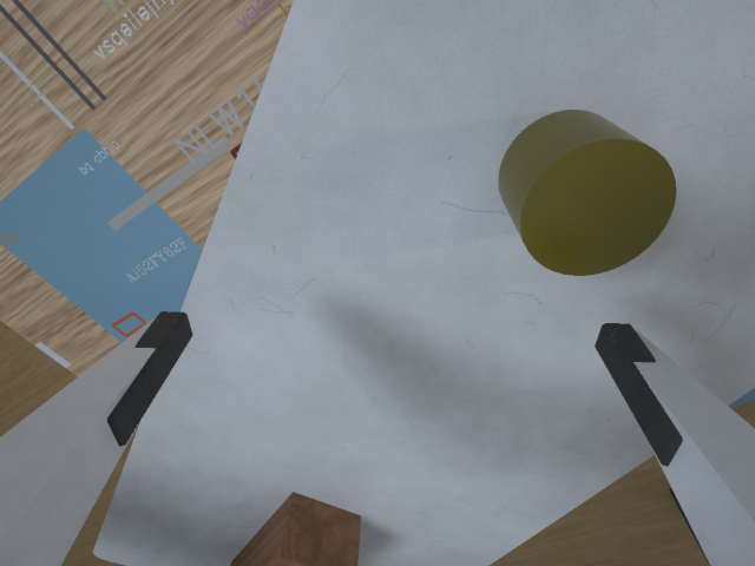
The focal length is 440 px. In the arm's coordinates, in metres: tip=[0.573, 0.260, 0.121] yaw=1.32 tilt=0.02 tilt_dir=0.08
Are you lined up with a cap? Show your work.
Cap: at (585, 192)
Spot straight below the gripper: (392, 238)
Gap right in the image ≈ 0.050 m
Gap up in the image ≈ 0.031 m
Image right, in the arm's axes = (cos(yaw), sin(yaw)) = (cos(1.32), sin(1.32)) = (0.248, 0.969)
Image up, in the arm's axes = (-sin(yaw), cos(yaw)) = (-0.969, 0.248)
Move = gap right · image right + gap up · image up = 0.050 · (0.248, 0.969) + 0.031 · (-0.969, 0.248) = (-0.018, 0.056) m
New position = tip + move = (0.573, 0.260) + (-0.018, 0.056) = (0.555, 0.316) m
Length of the move = √((-0.018)² + 0.056²) = 0.059 m
Lined up (within 0.02 m)? 0.059 ≥ 0.02, so no
